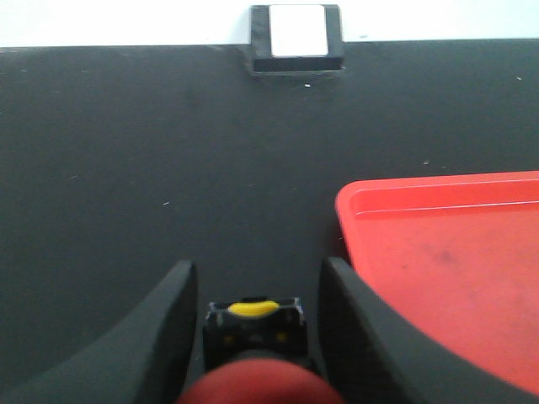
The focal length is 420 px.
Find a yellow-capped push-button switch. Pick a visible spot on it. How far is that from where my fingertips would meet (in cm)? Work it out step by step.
Where the fingertips would meet: pixel (262, 287), depth ≈ 12.0 cm
Yellow-capped push-button switch: pixel (244, 309), depth ≈ 10.9 cm
Ahead = object depth - fingertip depth = 10.9 - 12.0 = -1.1 cm
Right of the fingertips ≈ -0.5 cm
Down from the fingertips ≈ 0.3 cm
Total distance = sqrt(ahead^2 + right^2 + down^2) = sqrt((-1.1)^2 + (-0.5)^2 + 0.3^2) = 1.2 cm
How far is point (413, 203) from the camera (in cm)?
47.8
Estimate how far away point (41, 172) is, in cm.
50.7
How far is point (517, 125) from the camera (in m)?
0.597
